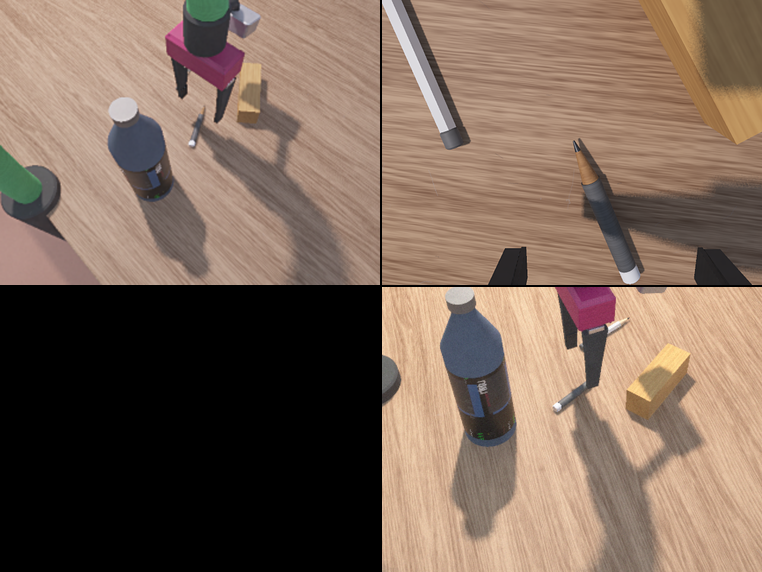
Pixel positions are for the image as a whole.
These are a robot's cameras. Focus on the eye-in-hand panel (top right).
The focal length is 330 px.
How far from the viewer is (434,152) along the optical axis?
0.178 metres

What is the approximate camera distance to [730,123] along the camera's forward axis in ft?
0.413

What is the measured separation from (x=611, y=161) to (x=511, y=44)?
3.08 inches

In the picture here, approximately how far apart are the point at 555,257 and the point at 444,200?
0.073m

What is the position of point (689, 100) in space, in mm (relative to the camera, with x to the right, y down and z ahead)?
(58, -21, 162)

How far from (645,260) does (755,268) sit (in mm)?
61

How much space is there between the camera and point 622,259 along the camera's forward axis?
0.177 meters

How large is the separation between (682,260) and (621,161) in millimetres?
70

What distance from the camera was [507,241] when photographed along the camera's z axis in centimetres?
19.1

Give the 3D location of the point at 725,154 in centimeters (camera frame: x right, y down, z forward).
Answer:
(7.9, 0.6, 16.8)

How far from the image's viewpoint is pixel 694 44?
0.390ft

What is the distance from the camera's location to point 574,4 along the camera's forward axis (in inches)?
6.03

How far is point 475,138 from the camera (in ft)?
0.573

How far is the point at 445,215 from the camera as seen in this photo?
0.189 m

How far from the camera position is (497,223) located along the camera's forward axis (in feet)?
0.617

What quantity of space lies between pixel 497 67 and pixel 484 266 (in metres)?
0.118

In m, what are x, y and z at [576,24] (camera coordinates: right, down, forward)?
(0.002, -0.056, 0.156)
